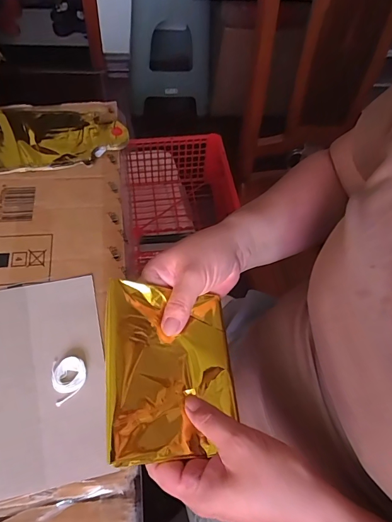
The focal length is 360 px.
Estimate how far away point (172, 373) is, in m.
0.284
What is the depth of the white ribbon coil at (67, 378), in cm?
33.1
